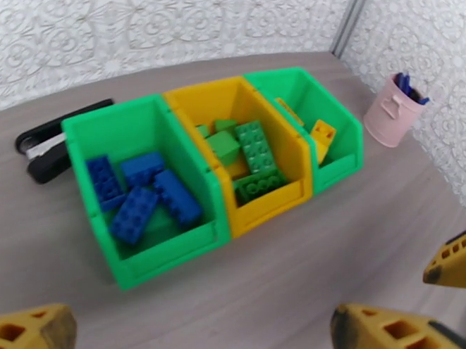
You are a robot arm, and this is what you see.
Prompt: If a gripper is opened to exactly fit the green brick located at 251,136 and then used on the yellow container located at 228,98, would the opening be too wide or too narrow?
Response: too narrow

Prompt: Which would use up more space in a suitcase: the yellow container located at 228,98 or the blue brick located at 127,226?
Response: the yellow container

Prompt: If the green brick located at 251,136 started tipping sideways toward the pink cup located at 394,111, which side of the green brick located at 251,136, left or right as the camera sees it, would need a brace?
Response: right

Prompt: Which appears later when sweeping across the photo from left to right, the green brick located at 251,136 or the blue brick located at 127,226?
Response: the green brick

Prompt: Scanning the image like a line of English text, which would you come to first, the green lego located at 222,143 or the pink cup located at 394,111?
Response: the green lego

